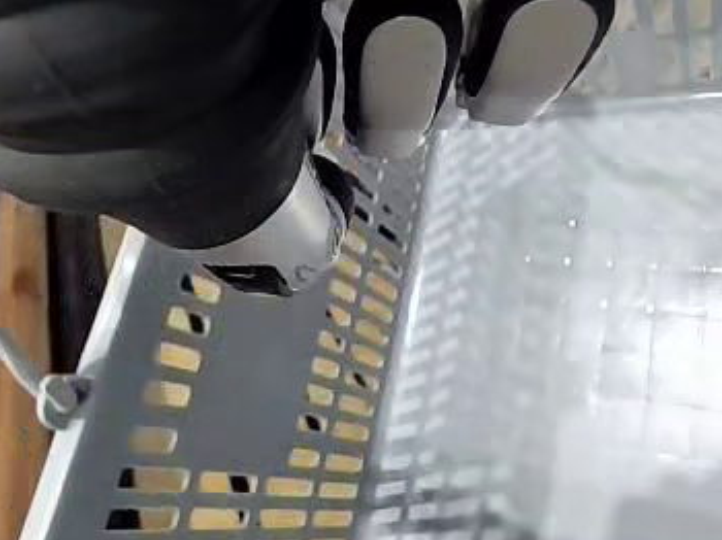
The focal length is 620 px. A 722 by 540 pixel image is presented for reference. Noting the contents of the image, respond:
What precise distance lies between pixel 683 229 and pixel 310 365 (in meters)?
0.19

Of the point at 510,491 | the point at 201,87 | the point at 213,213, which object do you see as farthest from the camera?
the point at 510,491

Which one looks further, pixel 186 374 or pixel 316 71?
pixel 186 374

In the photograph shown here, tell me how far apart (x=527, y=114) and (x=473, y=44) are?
0.74 inches

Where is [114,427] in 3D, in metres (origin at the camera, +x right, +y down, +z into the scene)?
(-0.090, 0.058, 0.224)

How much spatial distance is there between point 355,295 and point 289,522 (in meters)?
0.12

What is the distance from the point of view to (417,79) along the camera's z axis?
3.83 inches

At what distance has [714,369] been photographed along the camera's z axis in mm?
294

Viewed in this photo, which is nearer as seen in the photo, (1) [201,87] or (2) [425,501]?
(1) [201,87]

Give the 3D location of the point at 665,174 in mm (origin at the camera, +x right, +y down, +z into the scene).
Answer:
(147, -48, 326)

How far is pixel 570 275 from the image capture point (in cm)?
33.1

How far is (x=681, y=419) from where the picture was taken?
0.965 feet

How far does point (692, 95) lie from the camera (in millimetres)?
328

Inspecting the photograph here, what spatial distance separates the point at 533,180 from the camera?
35.5cm

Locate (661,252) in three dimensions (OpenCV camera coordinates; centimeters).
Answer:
(13.9, -1.0, 31.7)

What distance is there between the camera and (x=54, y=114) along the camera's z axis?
0.186ft

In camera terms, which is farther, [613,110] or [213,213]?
[613,110]

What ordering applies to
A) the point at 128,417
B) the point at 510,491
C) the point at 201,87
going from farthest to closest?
1. the point at 510,491
2. the point at 128,417
3. the point at 201,87

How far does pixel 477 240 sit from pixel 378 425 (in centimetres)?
11.5

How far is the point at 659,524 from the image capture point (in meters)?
0.29

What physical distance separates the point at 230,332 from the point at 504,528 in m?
0.16

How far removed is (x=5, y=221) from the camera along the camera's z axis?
591 millimetres

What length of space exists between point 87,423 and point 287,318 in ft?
0.37
